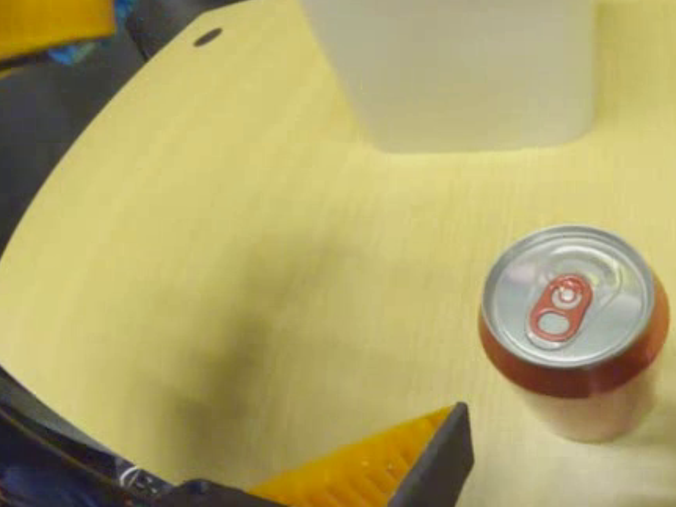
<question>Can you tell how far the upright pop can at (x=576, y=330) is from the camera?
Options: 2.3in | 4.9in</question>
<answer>4.9in</answer>
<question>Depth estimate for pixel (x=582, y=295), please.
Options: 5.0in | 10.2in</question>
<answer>5.0in</answer>
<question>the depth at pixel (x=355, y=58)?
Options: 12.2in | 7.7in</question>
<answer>12.2in</answer>
